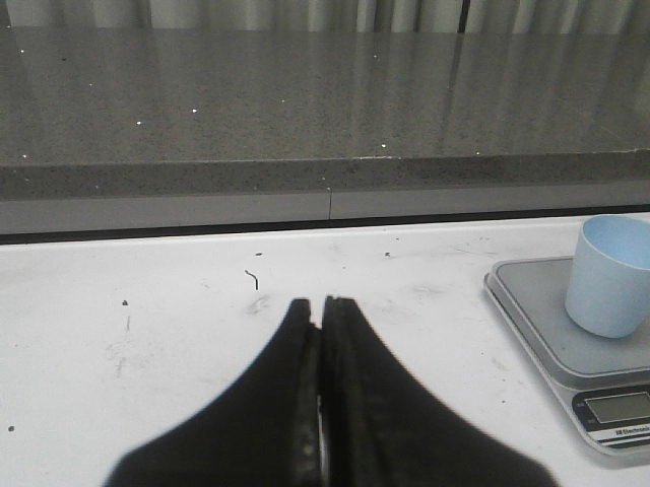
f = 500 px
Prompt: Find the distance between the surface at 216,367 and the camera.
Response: The camera is 42.2 cm from the surface at 216,367.

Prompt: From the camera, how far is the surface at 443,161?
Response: 57.5 cm, roughly.

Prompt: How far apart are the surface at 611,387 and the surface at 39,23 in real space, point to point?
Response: Looks like 114.8 cm.

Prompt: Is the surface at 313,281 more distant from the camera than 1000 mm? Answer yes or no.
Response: no

